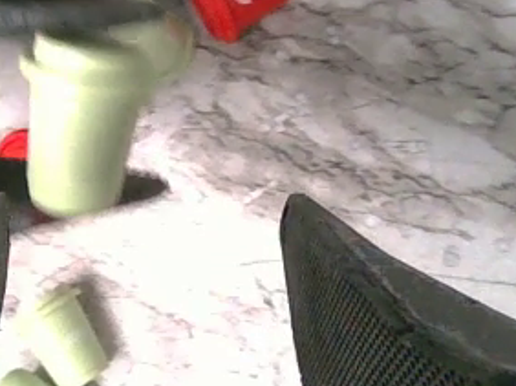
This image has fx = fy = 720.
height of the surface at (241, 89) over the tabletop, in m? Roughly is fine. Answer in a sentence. Relative to the tabletop, the height of the surface at (241, 89) is 0.00 meters.
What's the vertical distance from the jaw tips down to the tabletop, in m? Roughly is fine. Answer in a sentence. The tool tip's height over the tabletop is 0.20 meters.
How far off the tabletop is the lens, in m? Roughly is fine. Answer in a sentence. The lens's height over the tabletop is 0.34 meters.
